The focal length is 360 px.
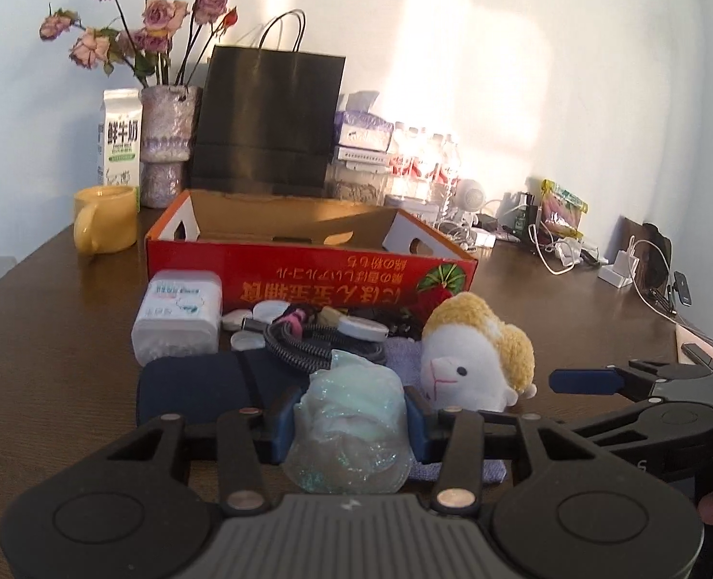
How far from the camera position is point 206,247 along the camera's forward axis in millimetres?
280

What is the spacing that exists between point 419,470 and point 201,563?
0.17m

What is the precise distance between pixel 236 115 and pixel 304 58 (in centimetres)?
16.4

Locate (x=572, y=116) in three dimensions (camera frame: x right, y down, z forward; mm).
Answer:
(624, -508, 818)

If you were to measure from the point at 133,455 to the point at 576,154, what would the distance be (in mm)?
1161

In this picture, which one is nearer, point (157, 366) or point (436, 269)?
point (157, 366)

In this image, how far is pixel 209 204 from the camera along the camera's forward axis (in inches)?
18.48

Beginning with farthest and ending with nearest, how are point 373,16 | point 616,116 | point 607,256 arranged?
1. point 607,256
2. point 616,116
3. point 373,16

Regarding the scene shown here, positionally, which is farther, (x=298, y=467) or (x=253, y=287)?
(x=253, y=287)

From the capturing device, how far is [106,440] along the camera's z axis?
16.3 cm

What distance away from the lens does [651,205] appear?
3.389 ft

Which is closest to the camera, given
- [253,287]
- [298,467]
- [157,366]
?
[298,467]

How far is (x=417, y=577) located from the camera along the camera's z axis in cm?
3.9

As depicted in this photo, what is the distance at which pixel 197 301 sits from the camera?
0.24 metres

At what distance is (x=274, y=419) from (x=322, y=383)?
0.03 meters

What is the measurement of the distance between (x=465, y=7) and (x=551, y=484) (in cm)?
95.5

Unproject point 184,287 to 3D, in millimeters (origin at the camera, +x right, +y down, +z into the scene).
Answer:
(-134, -3, 258)

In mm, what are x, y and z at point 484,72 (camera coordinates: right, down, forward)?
(312, -536, 727)

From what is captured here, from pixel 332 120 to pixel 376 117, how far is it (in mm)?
80

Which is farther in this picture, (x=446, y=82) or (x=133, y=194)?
(x=446, y=82)

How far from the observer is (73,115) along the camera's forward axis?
21.56 inches

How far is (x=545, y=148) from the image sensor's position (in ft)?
2.78

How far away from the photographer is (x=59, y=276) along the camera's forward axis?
1.028 feet
